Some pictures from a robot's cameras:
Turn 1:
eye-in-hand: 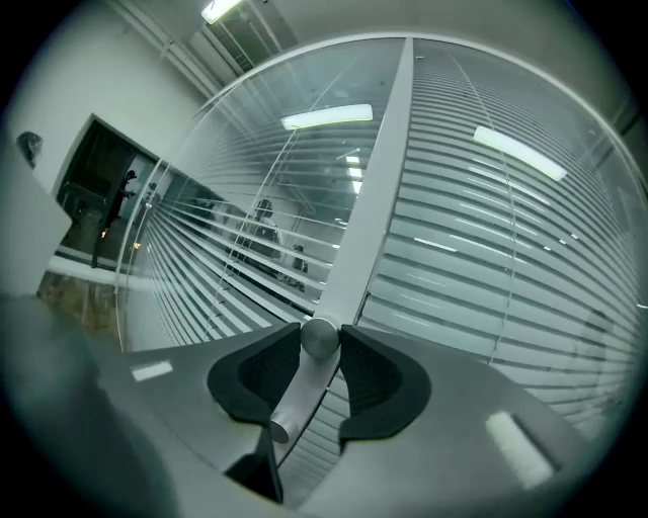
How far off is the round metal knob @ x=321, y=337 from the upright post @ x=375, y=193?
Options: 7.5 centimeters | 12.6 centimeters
12.6 centimeters
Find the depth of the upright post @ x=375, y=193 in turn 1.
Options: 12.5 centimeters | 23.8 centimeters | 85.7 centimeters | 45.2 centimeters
12.5 centimeters
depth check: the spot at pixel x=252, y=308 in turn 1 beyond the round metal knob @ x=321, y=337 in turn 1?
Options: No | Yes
Yes
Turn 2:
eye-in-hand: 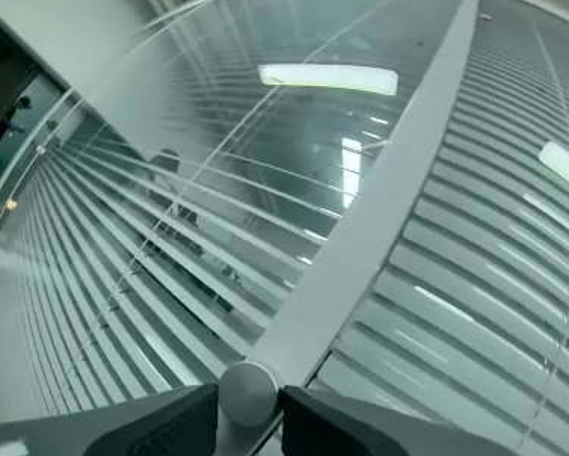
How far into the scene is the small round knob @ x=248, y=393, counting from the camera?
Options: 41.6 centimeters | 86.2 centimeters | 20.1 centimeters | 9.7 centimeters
9.7 centimeters
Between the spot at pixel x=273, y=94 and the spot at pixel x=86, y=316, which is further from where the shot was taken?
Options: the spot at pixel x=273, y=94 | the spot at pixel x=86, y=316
the spot at pixel x=273, y=94
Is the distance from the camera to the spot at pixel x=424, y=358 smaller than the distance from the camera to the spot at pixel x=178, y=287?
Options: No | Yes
Yes
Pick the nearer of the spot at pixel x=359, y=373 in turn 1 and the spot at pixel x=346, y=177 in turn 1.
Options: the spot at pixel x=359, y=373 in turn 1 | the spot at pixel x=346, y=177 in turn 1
the spot at pixel x=359, y=373 in turn 1
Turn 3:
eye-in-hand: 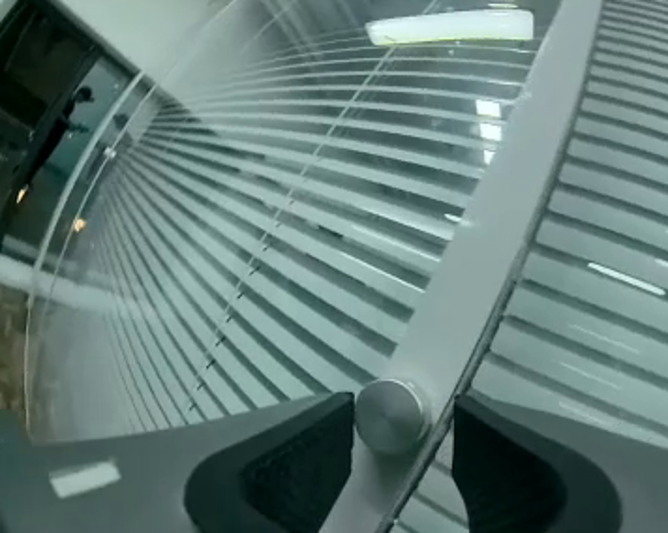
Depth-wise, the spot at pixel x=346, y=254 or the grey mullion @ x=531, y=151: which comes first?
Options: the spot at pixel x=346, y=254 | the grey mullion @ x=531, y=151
the grey mullion @ x=531, y=151
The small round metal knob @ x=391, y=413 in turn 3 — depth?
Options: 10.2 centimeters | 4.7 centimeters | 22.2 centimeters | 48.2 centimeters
10.2 centimeters
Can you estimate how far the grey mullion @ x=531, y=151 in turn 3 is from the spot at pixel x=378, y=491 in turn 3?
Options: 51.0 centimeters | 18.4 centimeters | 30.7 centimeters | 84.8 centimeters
18.4 centimeters
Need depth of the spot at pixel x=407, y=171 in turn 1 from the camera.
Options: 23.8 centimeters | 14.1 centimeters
14.1 centimeters
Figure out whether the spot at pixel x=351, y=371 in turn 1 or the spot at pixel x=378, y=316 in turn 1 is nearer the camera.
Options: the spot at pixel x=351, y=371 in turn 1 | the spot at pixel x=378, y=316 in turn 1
the spot at pixel x=351, y=371 in turn 1
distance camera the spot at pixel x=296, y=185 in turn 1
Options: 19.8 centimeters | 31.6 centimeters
19.8 centimeters
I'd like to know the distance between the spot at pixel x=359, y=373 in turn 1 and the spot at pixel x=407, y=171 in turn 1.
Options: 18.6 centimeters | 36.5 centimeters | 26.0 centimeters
18.6 centimeters
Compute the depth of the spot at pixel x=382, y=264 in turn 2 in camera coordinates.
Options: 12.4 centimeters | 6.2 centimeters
12.4 centimeters
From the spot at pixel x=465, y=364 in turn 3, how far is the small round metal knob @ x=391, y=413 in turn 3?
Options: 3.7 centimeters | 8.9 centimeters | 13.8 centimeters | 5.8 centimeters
3.7 centimeters
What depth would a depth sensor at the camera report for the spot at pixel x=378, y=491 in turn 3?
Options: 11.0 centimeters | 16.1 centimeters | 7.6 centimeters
11.0 centimeters
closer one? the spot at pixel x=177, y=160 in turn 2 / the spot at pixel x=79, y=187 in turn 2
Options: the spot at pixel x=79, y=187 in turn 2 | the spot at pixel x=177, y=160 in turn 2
the spot at pixel x=177, y=160 in turn 2
